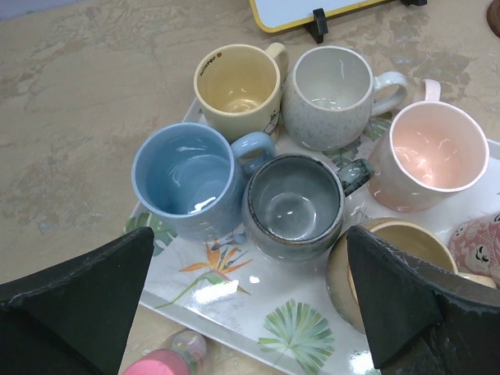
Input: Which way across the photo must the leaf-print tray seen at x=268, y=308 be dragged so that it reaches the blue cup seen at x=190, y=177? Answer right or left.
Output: Left
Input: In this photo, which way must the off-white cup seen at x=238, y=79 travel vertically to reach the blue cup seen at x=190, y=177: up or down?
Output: Down
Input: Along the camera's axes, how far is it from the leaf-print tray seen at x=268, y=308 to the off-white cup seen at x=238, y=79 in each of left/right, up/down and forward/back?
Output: Left 32 mm, up 236 mm, forward 17 mm
